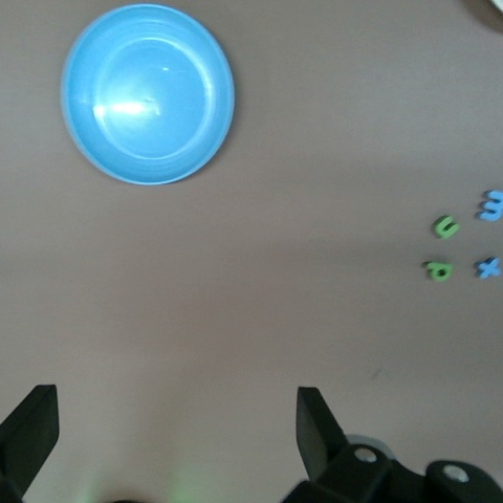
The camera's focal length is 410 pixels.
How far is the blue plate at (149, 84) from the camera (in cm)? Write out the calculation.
Physical size ≈ 20.0 cm
Opposite edges: (62, 94), (233, 94)
Size in the image = 233 - 62 = 171 px
Distance = focal length * physical size / size in the image = 410 * 20.0 / 171 = 48.0 cm
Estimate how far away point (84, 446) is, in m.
0.649
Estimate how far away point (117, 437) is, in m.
0.641
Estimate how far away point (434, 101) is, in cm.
48.5
